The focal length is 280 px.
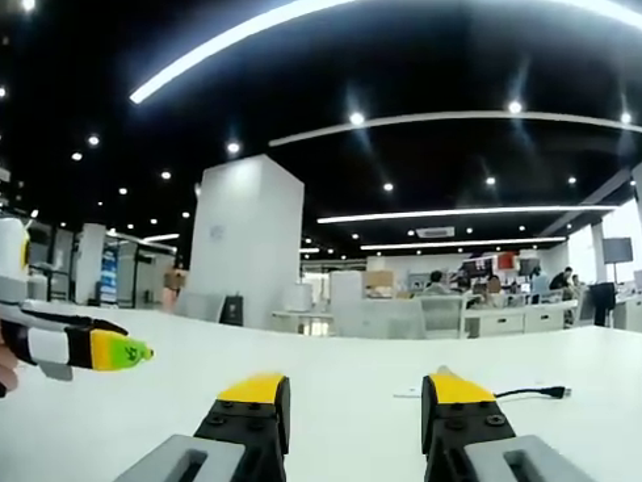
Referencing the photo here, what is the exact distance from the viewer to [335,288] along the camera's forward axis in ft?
8.24

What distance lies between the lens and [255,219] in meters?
2.92

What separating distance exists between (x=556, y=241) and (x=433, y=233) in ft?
10.54

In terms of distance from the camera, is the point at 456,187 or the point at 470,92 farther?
the point at 456,187

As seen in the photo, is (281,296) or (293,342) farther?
(281,296)

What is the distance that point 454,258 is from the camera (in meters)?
4.82

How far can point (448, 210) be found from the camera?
15.479 ft

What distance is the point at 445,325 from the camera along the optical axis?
6.619 feet

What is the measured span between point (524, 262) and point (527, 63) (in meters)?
3.78

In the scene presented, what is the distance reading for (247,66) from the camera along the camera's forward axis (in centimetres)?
218.7

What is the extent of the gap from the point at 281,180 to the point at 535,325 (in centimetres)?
316.9

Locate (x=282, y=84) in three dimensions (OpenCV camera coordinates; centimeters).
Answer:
(-41.8, -155.4, 245.4)

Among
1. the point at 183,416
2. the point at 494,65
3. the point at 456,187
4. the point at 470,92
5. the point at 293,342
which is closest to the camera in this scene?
the point at 183,416

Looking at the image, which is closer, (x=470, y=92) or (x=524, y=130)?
(x=470, y=92)

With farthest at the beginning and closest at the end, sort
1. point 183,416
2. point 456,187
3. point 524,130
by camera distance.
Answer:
point 456,187
point 524,130
point 183,416

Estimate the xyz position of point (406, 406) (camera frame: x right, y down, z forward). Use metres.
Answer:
(0.122, 0.251, 0.352)

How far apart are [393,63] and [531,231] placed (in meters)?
5.17

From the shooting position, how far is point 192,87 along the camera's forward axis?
93.72 inches

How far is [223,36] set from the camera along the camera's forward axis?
1.38 meters

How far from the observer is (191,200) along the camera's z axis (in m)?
5.09

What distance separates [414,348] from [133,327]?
40.26 inches

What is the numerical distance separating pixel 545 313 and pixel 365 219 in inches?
145.90

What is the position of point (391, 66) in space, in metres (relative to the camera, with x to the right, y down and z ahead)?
(0.604, -1.606, 2.120)
